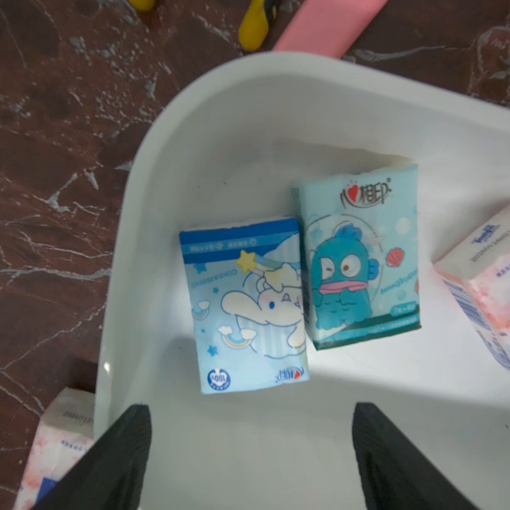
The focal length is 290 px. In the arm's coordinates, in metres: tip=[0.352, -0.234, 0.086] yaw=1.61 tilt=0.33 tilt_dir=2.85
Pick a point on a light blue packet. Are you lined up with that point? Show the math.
Light blue packet: at (245, 308)
Where the gripper would land: (243, 360)
Error right in the image: about 0.001 m
Error up in the image: about 0.024 m
Image right, in the arm's axes = (cos(yaw), sin(yaw)) = (cos(1.61), sin(1.61)) = (-0.039, 0.999)
Image up, in the arm's axes = (-sin(yaw), cos(yaw)) = (-0.999, -0.039)
Move = error right * image right + error up * image up = 0.001 * (-0.039, 0.999) + 0.024 * (-0.999, -0.039) = (-0.024, 0.000) m
Target = tip + move = (0.352, -0.234) + (-0.024, 0.000) = (0.328, -0.234) m
Length of the move = sqrt((-0.024)^2 + 0.000^2) = 0.024 m
Lined up (within 0.02 m)? 0.024 >= 0.02, so no
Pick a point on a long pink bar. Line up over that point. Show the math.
Long pink bar: at (324, 23)
Where the gripper would land: (243, 360)
Error right in the image: about 0.040 m
Error up in the image: about 0.141 m
Image right, in the arm's axes = (cos(yaw), sin(yaw)) = (cos(1.61), sin(1.61)) = (-0.039, 0.999)
Image up, in the arm's axes = (-sin(yaw), cos(yaw)) = (-0.999, -0.039)
Move = error right * image right + error up * image up = 0.040 * (-0.039, 0.999) + 0.141 * (-0.999, -0.039) = (-0.142, 0.034) m
Target = tip + move = (0.352, -0.234) + (-0.142, 0.034) = (0.210, -0.200) m
Length of the move = sqrt((-0.142)^2 + 0.034^2) = 0.146 m
Lined up already (within 0.02 m)? 0.146 >= 0.02, so no
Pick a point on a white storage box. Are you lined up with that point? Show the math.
White storage box: at (241, 74)
Where the gripper would land: (243, 360)
Error right in the image: about -0.002 m
Error up in the image: about 0.099 m
Image right, in the arm's axes = (cos(yaw), sin(yaw)) = (cos(1.61), sin(1.61)) = (-0.039, 0.999)
Image up, in the arm's axes = (-sin(yaw), cos(yaw)) = (-0.999, -0.039)
Move = error right * image right + error up * image up = -0.002 * (-0.039, 0.999) + 0.099 * (-0.999, -0.039) = (-0.099, -0.006) m
Target = tip + move = (0.352, -0.234) + (-0.099, -0.006) = (0.253, -0.240) m
Length of the move = sqrt((-0.099)^2 + (-0.006)^2) = 0.099 m
Lined up (within 0.02 m)? 0.099 >= 0.02, so no
